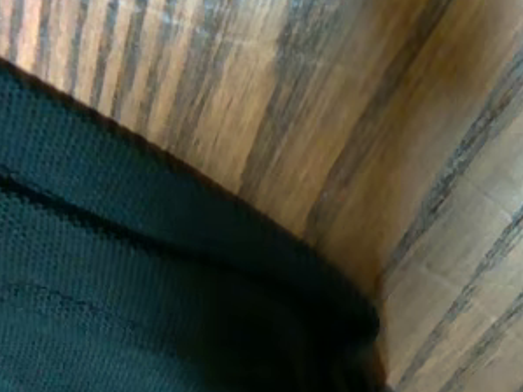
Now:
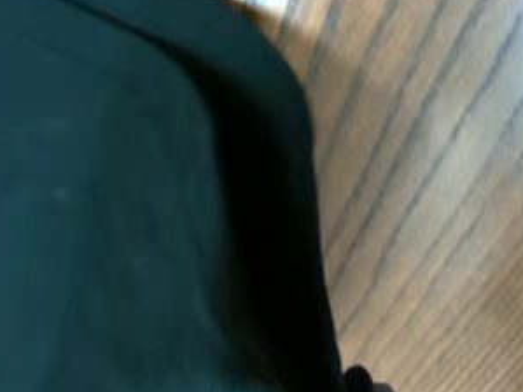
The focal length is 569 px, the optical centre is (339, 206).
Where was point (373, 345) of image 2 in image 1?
out of view
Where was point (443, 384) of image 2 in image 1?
out of view
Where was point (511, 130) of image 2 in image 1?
out of view
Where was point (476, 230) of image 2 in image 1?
out of view
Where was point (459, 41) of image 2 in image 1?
out of view
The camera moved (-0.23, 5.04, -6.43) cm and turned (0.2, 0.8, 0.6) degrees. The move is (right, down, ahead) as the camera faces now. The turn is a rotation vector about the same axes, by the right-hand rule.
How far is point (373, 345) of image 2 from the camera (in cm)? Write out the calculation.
In image 1: out of view, so can't triangulate
Depth by eye: about 21.2 cm
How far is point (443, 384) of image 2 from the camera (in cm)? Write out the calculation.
In image 1: out of view, so can't triangulate
Depth by eye: about 22.1 cm
